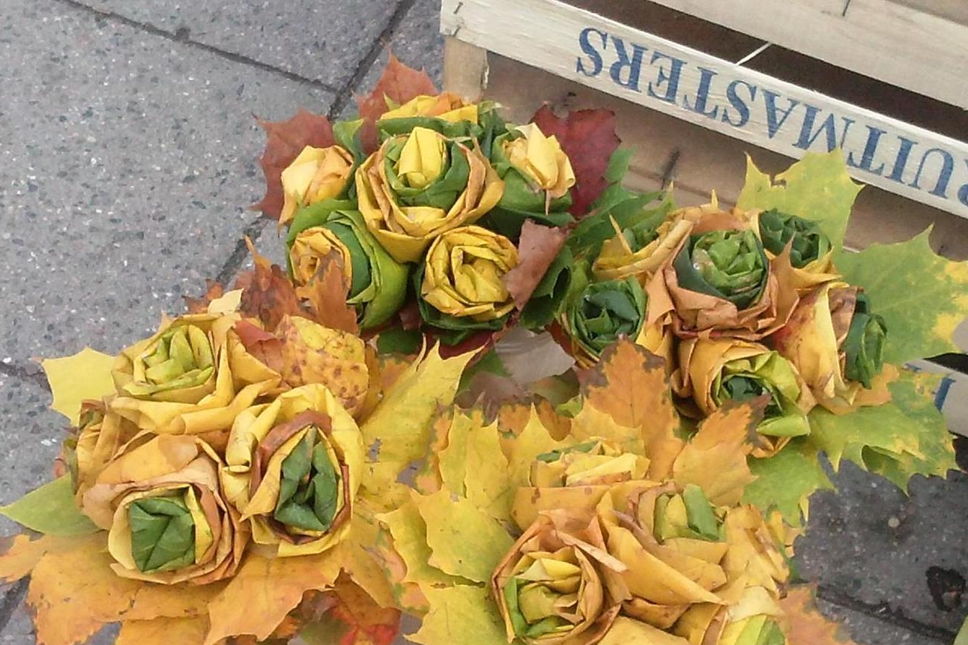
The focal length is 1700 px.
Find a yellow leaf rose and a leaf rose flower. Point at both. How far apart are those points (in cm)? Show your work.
Yellow leaf rose: pixel (294, 470), depth: about 82.0 cm
Leaf rose flower: pixel (191, 374), depth: about 84.0 cm
Difference in the image plane: about 7.1 cm
Depth difference = 84.0 - 82.0 = 2.0 cm
Distance = sqrt(difference in the image plane^2 + depth difference^2) = sqrt(7.1^2 + 2.0^2) = 7.4 cm
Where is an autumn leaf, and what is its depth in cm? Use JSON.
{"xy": [405, 424], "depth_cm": 89.1}
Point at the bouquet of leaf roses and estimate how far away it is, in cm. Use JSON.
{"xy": [613, 614], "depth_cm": 81.9}
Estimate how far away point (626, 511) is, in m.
0.831
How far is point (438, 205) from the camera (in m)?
0.932
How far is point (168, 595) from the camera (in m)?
0.857
